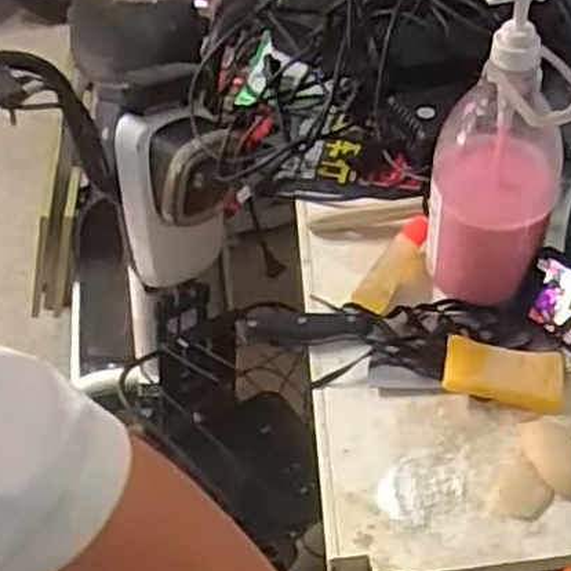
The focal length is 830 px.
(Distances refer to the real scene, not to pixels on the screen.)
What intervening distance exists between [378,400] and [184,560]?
0.36 meters

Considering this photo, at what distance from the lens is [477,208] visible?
712 mm

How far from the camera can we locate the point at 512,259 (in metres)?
0.74

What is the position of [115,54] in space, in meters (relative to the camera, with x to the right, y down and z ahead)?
(-0.322, -0.447, 1.730)

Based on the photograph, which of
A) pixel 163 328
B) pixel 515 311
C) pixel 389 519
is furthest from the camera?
pixel 163 328

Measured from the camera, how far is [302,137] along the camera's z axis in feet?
3.17

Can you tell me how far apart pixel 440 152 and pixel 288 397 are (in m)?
0.64

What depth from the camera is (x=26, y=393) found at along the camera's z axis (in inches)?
14.38

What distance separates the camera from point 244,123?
1.04m

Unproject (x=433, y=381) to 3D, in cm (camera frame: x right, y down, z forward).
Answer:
(13.2, 8.6, 72.9)

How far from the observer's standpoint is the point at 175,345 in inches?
45.31

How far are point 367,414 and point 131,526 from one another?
0.36 metres

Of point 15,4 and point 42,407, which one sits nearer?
point 42,407

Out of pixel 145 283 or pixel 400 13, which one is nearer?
pixel 400 13

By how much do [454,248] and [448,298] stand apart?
67 mm

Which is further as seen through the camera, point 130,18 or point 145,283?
point 130,18

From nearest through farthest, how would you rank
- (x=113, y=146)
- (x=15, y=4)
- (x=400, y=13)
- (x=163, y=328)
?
(x=400, y=13) < (x=113, y=146) < (x=163, y=328) < (x=15, y=4)

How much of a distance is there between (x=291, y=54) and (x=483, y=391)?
0.53m

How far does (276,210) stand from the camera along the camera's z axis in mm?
2012

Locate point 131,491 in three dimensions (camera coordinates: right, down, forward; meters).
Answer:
(-0.070, 0.096, 0.397)

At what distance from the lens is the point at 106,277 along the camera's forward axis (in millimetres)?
1658

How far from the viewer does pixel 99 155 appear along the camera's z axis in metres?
1.03

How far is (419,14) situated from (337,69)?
11.4 cm
